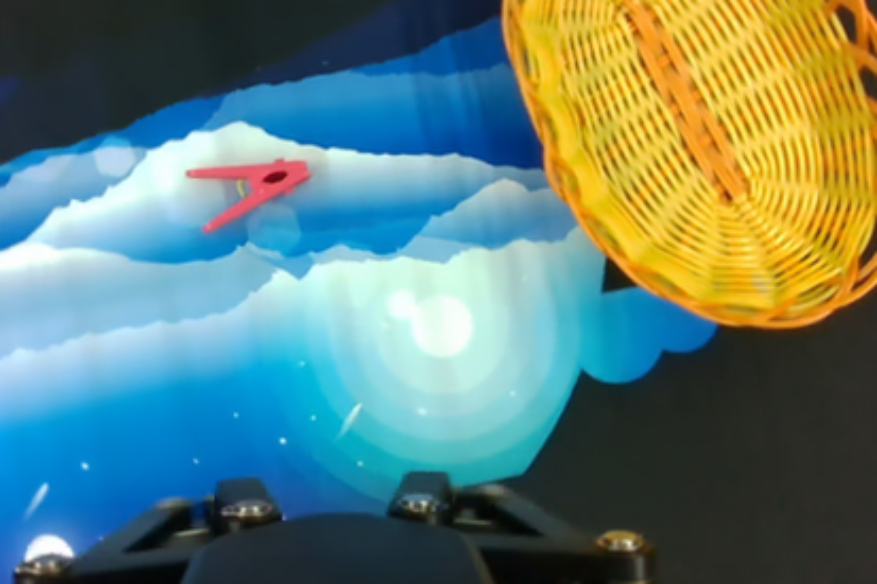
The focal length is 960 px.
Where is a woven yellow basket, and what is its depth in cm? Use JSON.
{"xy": [718, 102], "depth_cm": 43.2}
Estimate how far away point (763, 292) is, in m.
0.412
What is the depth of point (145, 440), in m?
0.451
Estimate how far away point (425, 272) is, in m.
0.447
